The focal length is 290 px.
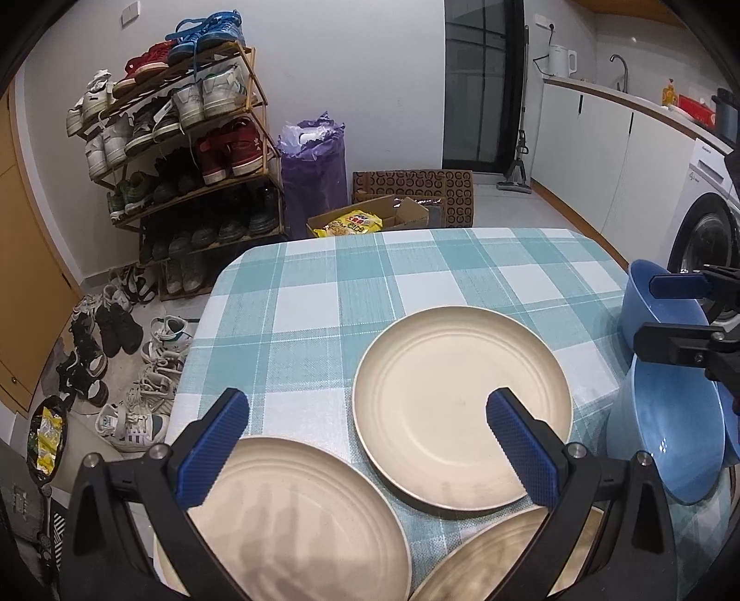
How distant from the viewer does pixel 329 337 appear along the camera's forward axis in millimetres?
299

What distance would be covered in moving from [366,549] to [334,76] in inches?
44.94

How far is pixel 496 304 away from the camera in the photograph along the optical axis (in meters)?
0.323

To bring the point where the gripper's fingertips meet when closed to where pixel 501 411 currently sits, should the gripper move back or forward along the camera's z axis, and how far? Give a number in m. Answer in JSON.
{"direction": "back", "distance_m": 0.035}

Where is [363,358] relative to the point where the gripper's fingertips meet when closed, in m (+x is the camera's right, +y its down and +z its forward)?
(-0.004, 0.010, 0.112)

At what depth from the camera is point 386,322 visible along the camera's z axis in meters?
0.310

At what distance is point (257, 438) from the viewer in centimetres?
19.2

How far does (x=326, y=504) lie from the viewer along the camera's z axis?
174mm

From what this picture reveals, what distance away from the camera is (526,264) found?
0.377m

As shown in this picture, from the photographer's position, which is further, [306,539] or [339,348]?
[339,348]

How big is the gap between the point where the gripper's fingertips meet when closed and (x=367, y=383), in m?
0.111

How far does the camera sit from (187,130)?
0.574 m

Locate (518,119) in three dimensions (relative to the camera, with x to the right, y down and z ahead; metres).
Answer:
(0.985, -1.231, 1.369)

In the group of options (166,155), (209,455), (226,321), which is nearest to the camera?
(209,455)

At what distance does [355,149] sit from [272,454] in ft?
3.421

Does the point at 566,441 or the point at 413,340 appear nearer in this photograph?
the point at 566,441

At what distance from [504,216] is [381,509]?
5.269 ft

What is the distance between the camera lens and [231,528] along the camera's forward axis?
153 mm

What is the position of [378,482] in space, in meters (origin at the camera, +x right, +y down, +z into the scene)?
(0.008, 0.138, 0.192)

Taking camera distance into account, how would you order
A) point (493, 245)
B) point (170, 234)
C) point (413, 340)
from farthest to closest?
1. point (170, 234)
2. point (493, 245)
3. point (413, 340)

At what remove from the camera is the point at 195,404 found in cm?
23.9

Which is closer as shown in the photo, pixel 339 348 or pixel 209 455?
pixel 209 455

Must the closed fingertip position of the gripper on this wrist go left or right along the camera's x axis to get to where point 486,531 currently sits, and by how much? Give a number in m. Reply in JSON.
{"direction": "right", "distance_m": 0.079}

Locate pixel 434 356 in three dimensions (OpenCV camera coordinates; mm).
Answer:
(64, 48, 268)

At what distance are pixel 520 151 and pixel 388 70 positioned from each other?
1225 mm

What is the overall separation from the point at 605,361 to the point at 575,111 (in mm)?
1703

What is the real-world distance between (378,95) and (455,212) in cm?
56.7
